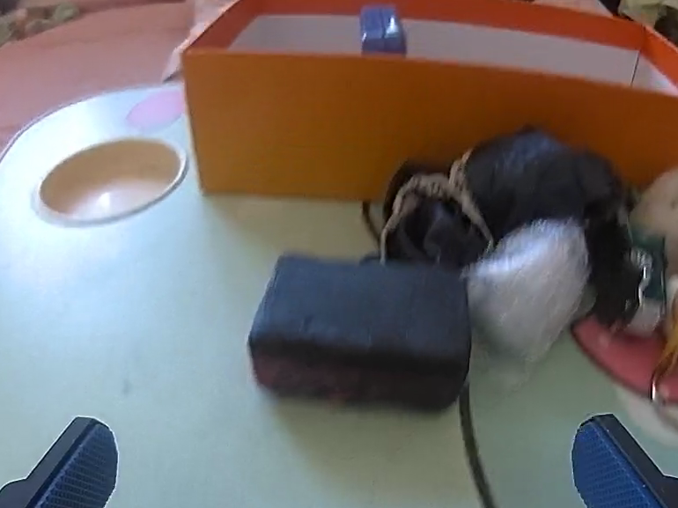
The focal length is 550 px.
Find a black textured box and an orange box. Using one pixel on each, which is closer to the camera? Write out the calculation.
Black textured box: pixel (337, 331), depth ≈ 13.8 cm
Orange box: pixel (293, 112), depth ≈ 20.0 cm
Compare the depths: 13.8 < 20.0
Closer to the camera: black textured box
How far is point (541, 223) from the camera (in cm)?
16.0
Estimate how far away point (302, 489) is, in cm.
13.4
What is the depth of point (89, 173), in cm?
26.2
